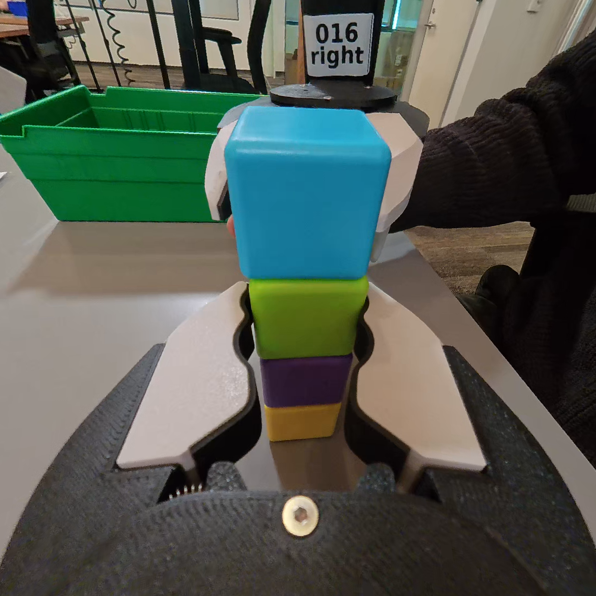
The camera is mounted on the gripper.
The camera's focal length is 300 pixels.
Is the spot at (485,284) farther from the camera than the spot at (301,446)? yep
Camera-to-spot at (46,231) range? 351 mm
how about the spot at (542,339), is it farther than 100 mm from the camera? yep
